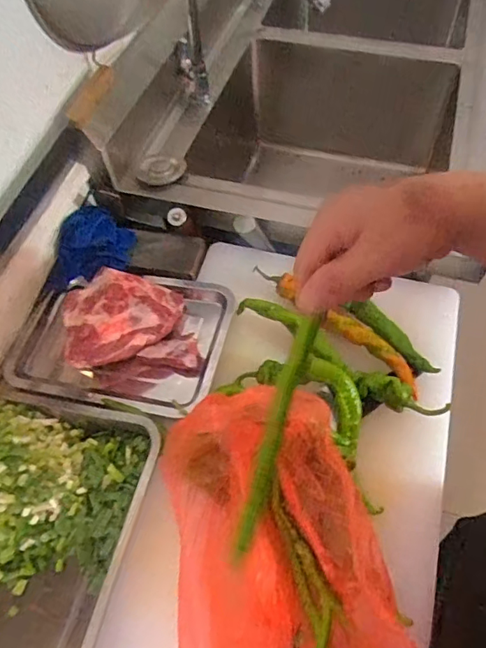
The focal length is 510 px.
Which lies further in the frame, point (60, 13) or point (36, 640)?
point (60, 13)

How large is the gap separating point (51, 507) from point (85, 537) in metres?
0.056

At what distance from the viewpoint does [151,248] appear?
0.833 m

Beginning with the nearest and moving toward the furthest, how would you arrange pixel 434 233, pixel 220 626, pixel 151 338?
1. pixel 434 233
2. pixel 220 626
3. pixel 151 338

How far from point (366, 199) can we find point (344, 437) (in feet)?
1.266

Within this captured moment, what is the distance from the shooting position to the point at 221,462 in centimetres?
62.0

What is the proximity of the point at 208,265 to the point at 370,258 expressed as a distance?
0.519m

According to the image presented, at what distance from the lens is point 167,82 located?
97.6 centimetres

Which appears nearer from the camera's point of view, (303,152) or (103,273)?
(103,273)

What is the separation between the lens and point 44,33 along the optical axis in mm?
676

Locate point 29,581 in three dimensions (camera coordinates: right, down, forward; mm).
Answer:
(-244, 294, 610)

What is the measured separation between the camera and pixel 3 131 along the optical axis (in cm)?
65.5

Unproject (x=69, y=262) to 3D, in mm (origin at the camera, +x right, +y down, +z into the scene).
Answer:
(-277, -100, 819)

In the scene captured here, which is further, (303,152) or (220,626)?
(303,152)

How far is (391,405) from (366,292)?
33.3cm

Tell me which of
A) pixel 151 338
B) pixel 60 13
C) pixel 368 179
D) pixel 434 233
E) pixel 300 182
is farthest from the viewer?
pixel 300 182

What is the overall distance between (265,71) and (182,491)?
100.3 centimetres

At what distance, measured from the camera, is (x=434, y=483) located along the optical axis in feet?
2.039

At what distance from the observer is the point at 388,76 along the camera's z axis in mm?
1113

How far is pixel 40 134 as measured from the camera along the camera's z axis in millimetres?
707

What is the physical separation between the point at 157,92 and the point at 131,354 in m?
0.560

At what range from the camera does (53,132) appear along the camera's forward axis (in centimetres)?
73.4

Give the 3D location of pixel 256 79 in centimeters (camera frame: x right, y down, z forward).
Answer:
(3.2, -59.1, 119.7)
